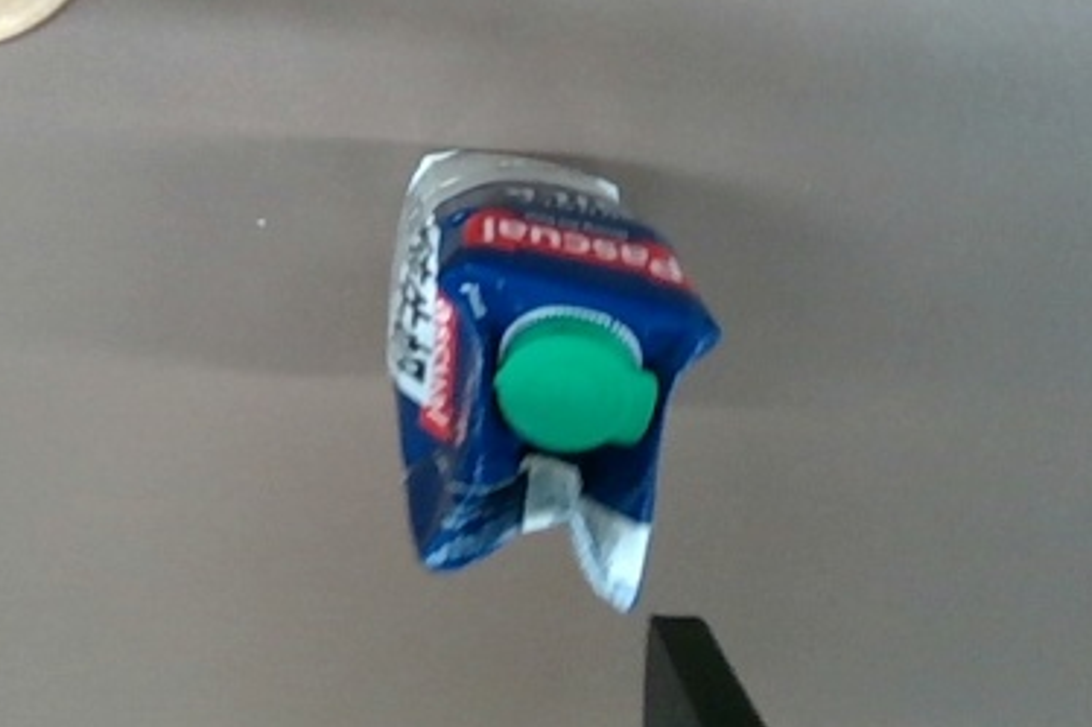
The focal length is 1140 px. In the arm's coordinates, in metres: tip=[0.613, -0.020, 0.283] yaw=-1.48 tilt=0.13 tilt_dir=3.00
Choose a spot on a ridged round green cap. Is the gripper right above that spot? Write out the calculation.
Ridged round green cap: at (579, 389)
Spot straight below the gripper: (377, 259)
Offset right in the picture ≈ 0.052 m
Offset up in the picture ≈ 0.011 m (measured parallel to the ground, though from here the point appears below the landing spot)
Picture right, in the arm's axes = (cos(yaw), sin(yaw)) = (cos(-1.48), sin(-1.48)) = (0.091, -0.996)
Picture up, in the arm's axes = (-sin(yaw), cos(yaw)) = (0.996, 0.091)
Move = offset right × picture right + offset up × picture up = 0.052 × (0.091, -0.996) + 0.011 × (0.996, 0.091) = (0.016, -0.051) m
Target = tip + move = (0.613, -0.020) + (0.016, -0.051) = (0.629, -0.071) m
Distance to move = √(0.016² + (-0.051)²) = 0.053 m
Lined up (within 0.02 m)? 0.053 ≥ 0.02, so no
